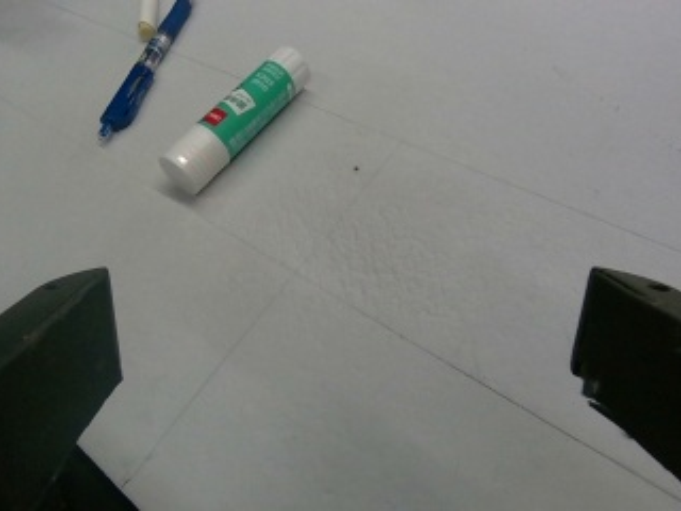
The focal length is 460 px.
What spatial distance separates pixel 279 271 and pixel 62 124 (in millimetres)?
185

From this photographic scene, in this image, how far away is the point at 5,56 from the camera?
12.69 inches

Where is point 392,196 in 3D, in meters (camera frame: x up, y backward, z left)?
(0.028, -0.225, -0.025)

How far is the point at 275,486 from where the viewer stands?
164 millimetres

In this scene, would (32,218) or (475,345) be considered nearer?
(475,345)

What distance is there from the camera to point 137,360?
0.19m

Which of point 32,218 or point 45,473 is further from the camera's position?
point 32,218

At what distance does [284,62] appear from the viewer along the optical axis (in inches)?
9.78

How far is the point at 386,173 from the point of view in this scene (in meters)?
0.23

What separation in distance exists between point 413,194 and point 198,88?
15.5 cm

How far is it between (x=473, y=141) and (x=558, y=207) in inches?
2.09

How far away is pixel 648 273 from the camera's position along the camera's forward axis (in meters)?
0.20

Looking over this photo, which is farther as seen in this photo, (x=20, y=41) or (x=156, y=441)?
(x=20, y=41)

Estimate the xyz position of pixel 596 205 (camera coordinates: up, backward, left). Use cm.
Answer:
(2.2, -21.5, -11.3)

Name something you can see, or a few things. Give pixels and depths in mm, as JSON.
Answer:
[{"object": "glue stick", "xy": [235, 120], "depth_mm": 230}]

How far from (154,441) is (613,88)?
27.8 centimetres

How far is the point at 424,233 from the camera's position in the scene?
213 mm

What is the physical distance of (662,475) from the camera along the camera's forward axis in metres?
0.16
